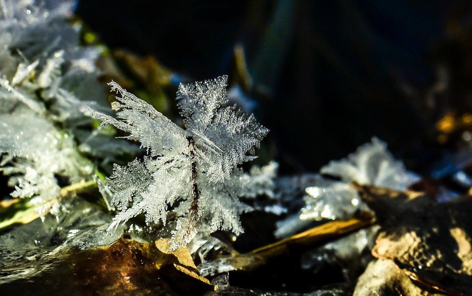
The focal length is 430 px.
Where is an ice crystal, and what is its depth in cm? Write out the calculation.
Location: (187, 161)
Edge pixels: (179, 86), (207, 230)
Apparent size = sqrt((207 - 179)^2 + (230 - 86)^2) = 147 px
Physical size: about 2.5 cm
Depth = focal length * physical size / apparent size = 430 * 2.5 / 147 = 7.3 cm
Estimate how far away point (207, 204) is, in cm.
7.6
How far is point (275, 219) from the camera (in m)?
0.102
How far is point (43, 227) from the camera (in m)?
0.082
